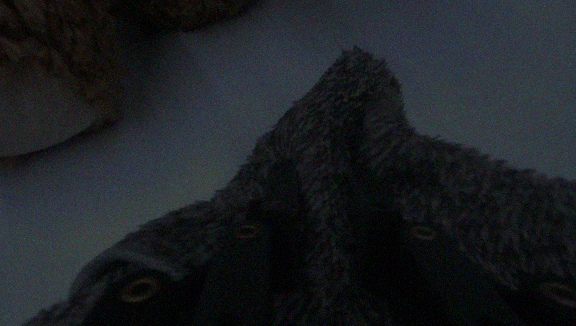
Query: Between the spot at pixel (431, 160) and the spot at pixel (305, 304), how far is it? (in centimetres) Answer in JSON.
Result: {"value_cm": 6.0}
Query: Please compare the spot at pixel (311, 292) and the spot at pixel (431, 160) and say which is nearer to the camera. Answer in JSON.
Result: {"value": "spot at pixel (311, 292)"}
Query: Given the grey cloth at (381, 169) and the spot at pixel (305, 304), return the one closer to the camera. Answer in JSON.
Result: {"value": "spot at pixel (305, 304)"}
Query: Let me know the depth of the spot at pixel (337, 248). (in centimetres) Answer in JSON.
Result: {"value_cm": 7.9}
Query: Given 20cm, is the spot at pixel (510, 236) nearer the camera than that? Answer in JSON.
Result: {"value": true}
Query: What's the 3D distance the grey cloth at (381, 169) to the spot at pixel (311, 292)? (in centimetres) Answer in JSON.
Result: {"value_cm": 4.4}
